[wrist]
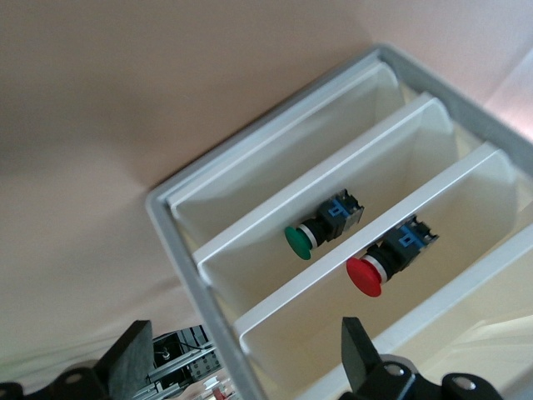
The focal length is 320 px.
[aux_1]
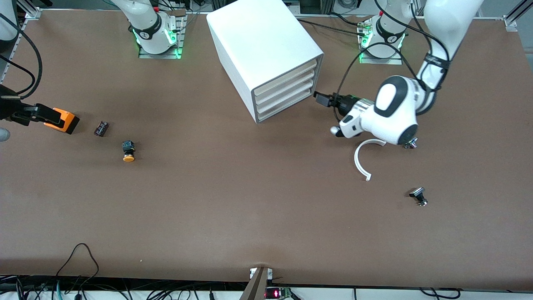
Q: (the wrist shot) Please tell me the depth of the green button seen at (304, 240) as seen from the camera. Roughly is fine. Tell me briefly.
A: The depth is 30 centimetres.
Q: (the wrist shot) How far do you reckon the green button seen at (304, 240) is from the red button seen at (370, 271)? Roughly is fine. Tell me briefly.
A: 7 centimetres
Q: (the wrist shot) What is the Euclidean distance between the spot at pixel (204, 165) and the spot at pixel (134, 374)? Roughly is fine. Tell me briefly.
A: Just about 20 centimetres.
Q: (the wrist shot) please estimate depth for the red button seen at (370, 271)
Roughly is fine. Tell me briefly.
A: 26 centimetres.
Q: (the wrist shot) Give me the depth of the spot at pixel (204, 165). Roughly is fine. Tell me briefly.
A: I'd say 30 centimetres.
